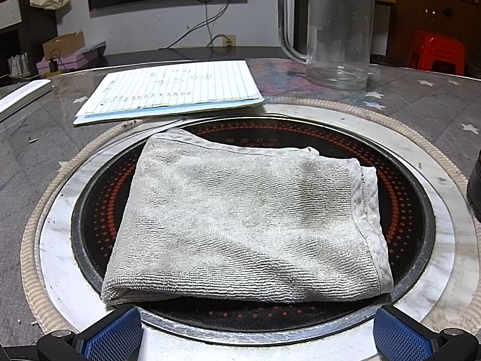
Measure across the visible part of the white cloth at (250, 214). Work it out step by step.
True size ≈ 13.8 cm
Edges: (123, 216), (378, 213)
Size in pixels = sqrt((378 - 123)^2 + (216 - 213)^2) = 255 px
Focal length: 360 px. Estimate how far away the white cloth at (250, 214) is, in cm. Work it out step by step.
Depth = focal length * true size / size in pixels = 360 * 13.8 / 255 = 19.5 cm
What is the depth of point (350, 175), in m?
0.193
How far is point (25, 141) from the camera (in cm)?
28.9
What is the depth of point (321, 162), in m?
0.201
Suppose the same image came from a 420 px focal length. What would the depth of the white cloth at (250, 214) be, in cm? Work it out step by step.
Depth = focal length * true size / size in pixels = 420 * 13.8 / 255 = 22.7 cm
